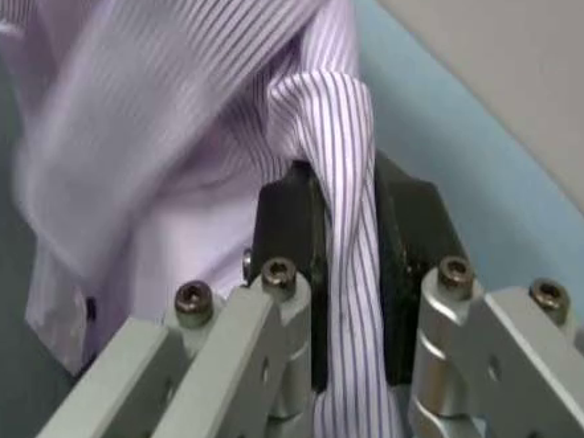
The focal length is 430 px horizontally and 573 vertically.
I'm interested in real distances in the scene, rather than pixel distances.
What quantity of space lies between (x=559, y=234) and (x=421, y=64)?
0.959 ft

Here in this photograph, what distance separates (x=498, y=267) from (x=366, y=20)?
0.38 m

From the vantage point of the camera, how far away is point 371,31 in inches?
29.13

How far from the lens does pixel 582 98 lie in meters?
0.58

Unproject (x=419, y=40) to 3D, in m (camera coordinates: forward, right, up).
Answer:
(0.724, 0.220, 0.232)

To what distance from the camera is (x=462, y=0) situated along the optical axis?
646 mm

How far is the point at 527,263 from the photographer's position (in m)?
0.61

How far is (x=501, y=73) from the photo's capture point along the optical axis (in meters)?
0.64

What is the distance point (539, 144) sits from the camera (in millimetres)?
641

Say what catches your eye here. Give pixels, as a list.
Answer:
- shirt (337, 248)

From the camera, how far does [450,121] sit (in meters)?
0.69

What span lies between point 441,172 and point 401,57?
0.551ft

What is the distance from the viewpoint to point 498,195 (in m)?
0.64

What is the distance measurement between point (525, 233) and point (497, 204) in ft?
0.16

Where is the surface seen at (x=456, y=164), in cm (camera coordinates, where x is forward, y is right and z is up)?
(67.0, 26.0, 6.5)
